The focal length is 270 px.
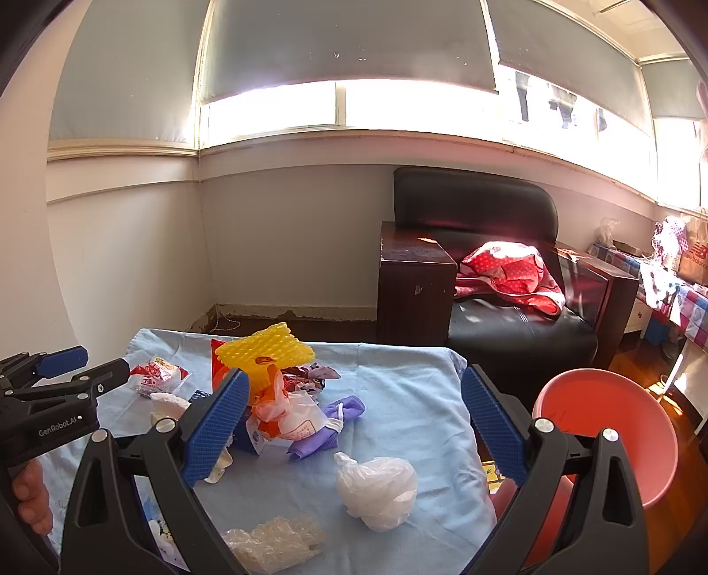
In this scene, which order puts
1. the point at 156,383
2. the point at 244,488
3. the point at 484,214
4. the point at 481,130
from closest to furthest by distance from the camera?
the point at 244,488, the point at 156,383, the point at 484,214, the point at 481,130

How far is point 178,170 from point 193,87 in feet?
1.665

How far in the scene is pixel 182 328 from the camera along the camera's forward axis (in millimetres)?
1167

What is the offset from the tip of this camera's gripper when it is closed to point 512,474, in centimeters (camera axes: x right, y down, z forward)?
(4.7, 1.9, -7.1)

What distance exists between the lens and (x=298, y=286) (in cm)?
143.8

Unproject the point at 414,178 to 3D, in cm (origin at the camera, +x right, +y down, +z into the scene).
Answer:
(25.0, -47.8, 106.6)

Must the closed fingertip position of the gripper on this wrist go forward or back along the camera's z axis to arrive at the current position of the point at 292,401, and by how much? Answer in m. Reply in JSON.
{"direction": "forward", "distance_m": 0.101}

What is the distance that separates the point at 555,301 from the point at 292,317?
1.268 m

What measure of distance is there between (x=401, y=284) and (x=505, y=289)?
0.462m

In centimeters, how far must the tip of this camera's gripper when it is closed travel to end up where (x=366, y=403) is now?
19.6

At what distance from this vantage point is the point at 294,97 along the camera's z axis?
1101 millimetres

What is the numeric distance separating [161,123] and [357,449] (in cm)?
137.6

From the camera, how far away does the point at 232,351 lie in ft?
0.705

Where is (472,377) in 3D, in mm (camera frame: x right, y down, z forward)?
(47, 34, 99)

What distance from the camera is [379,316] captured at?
25.92 inches

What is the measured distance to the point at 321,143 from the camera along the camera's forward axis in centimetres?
110.6

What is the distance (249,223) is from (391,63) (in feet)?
3.537

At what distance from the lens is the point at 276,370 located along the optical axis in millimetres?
219

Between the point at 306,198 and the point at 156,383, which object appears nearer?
the point at 156,383

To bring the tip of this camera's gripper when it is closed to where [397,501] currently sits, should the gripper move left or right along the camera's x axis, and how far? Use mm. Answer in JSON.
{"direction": "right", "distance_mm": 29}

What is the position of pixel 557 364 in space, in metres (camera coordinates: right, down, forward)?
(0.597, 0.215, 0.621)

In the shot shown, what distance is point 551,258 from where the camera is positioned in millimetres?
901

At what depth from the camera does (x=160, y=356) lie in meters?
0.349

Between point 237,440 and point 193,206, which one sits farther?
point 193,206

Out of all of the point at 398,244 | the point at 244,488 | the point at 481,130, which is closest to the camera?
the point at 244,488

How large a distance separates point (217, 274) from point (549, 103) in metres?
2.225

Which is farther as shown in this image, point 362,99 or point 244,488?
point 362,99
